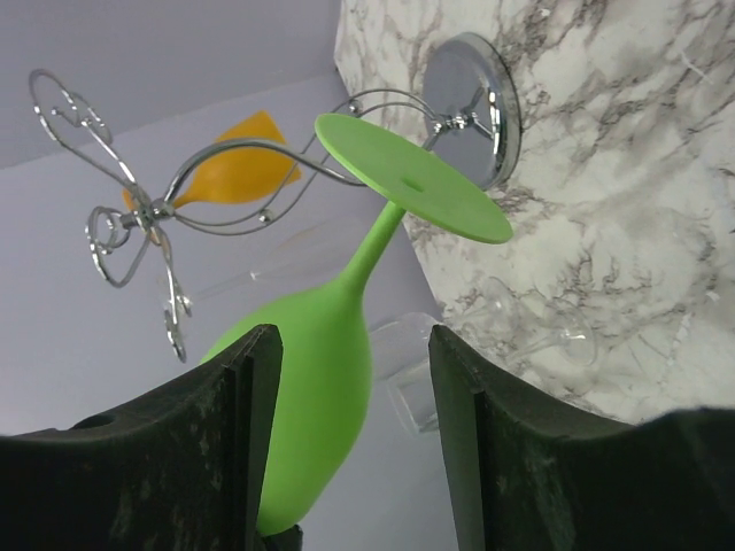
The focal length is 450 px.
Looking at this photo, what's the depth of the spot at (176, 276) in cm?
The z-distance from the camera to the spot at (176, 276) is 73.9 centimeters.
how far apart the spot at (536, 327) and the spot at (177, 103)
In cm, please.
The actual distance between the spot at (536, 327) and the spot at (177, 103) is close to 68.1 centimeters.
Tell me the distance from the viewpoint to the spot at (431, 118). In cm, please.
The camera sees the spot at (431, 118) at a depth of 43.6 centimeters.
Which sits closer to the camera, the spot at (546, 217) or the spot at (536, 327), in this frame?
Of the spot at (546, 217) and the spot at (536, 327), the shallower in depth is the spot at (546, 217).
